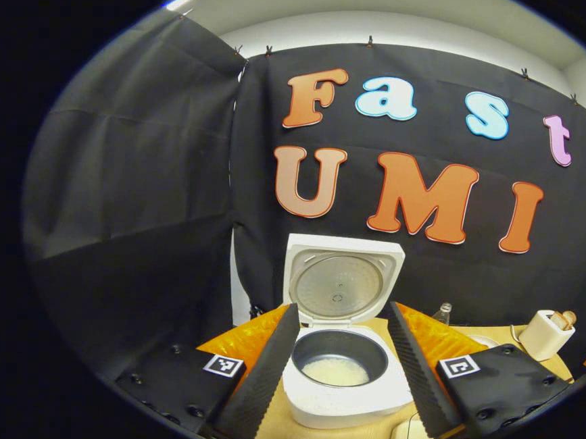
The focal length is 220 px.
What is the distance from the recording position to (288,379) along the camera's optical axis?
300 millimetres

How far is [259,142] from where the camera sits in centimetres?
96.2

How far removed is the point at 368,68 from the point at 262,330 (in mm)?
990

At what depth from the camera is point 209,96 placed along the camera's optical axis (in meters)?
0.78

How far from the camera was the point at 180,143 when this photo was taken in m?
0.70

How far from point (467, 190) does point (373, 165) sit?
0.35 m

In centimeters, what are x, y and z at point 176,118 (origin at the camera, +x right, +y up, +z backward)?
(-46.6, 41.8, -64.9)

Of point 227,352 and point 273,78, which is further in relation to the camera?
point 273,78

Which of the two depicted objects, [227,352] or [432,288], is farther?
[432,288]

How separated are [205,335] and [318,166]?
1106 millimetres

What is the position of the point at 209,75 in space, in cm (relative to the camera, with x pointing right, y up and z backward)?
(-43.4, 72.8, -73.1)

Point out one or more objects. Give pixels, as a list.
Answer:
- white rice cooker (348, 396)

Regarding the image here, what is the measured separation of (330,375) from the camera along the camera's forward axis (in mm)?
401

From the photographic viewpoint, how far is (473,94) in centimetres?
45.7

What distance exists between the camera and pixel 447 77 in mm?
491

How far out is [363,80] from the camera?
2.178 ft

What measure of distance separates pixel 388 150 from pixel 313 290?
581mm

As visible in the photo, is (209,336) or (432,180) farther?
(209,336)
